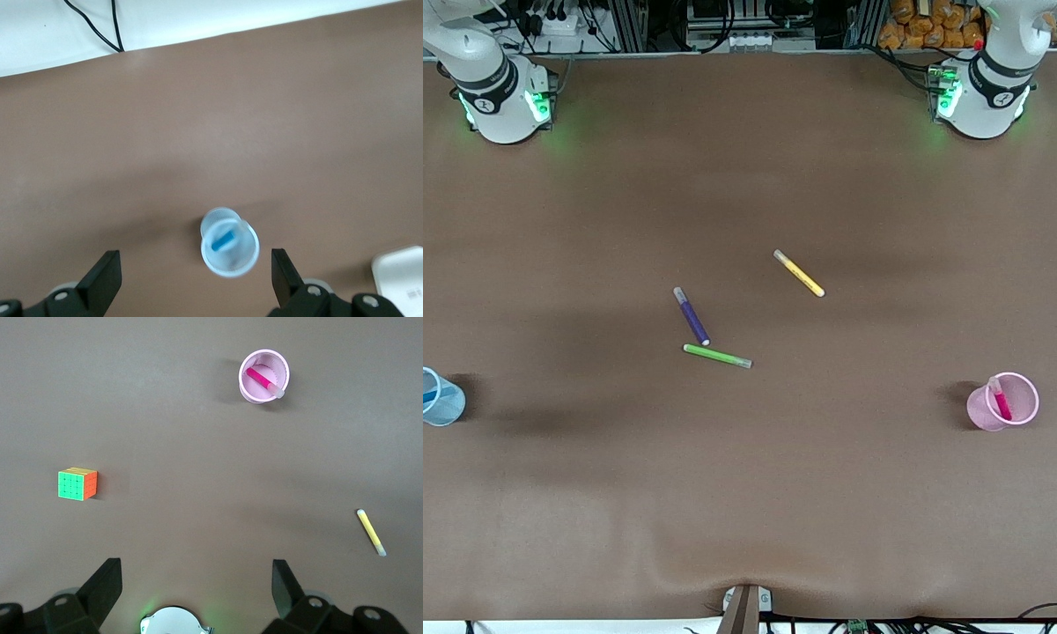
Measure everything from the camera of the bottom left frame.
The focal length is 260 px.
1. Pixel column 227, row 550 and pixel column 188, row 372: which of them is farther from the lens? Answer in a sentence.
Pixel column 227, row 550 is further.
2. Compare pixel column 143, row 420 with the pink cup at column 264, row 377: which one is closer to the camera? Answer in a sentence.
It looks like the pink cup at column 264, row 377 is nearer.
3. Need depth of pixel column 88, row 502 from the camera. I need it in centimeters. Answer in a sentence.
It's 63.6 cm away.
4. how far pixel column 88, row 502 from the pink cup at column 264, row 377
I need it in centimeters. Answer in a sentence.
They're about 50.4 cm apart.
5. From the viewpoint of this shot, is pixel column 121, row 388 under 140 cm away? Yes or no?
yes
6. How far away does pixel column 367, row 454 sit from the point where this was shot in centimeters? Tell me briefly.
Somewhere near 56.9 cm.
